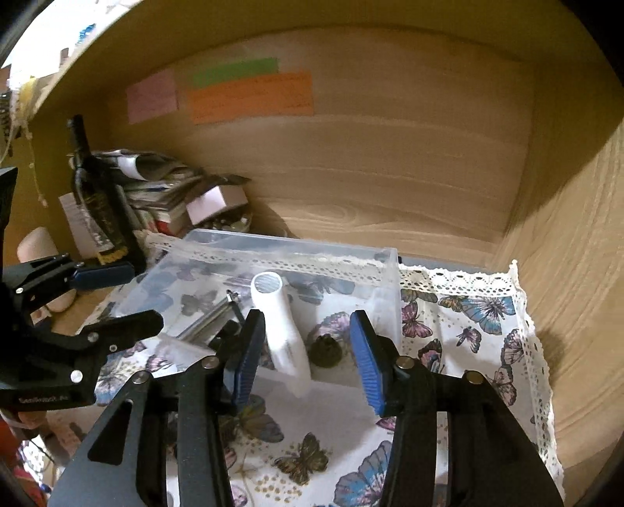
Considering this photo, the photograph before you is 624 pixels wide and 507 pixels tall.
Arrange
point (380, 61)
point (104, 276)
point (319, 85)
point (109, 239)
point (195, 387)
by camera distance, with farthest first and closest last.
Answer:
point (109, 239) → point (319, 85) → point (380, 61) → point (104, 276) → point (195, 387)

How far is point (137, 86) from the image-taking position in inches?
11.11

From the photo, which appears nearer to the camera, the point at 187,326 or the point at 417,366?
the point at 417,366

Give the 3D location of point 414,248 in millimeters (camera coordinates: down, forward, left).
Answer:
(-17, 358, -173)

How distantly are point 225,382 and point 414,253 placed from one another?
0.359 meters

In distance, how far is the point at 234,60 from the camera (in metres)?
0.246

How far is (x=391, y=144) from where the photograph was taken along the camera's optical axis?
27.9cm

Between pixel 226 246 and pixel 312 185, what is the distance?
153 millimetres

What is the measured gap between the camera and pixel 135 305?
0.204 m

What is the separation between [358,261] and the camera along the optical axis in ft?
1.028

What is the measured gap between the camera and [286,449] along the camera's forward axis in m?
0.153

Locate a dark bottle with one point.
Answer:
(98, 203)

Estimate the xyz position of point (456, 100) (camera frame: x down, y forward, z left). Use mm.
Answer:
(-200, 211, -190)

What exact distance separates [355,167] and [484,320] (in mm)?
270

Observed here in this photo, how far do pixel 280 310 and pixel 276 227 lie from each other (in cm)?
19.8

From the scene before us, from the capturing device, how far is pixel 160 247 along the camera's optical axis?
0.344 meters

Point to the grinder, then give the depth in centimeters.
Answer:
(326,351), 22.0 centimeters

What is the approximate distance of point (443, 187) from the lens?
11.37 inches
